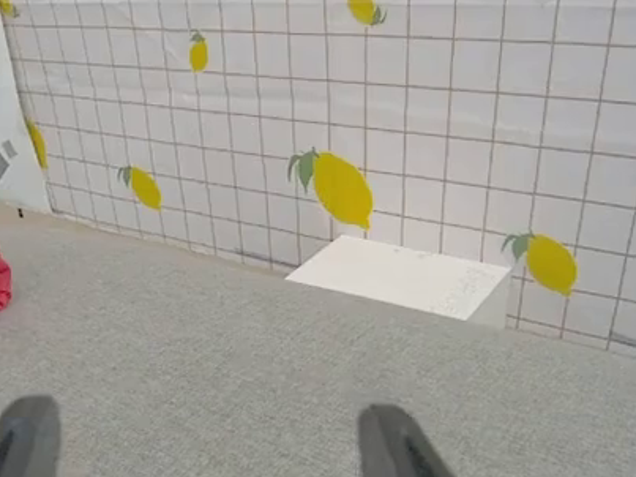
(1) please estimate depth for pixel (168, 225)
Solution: 1.204 m
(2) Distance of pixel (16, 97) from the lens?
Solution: 1.265 m
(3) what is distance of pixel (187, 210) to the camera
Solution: 1.167 m
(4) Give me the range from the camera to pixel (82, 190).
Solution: 1.276 m
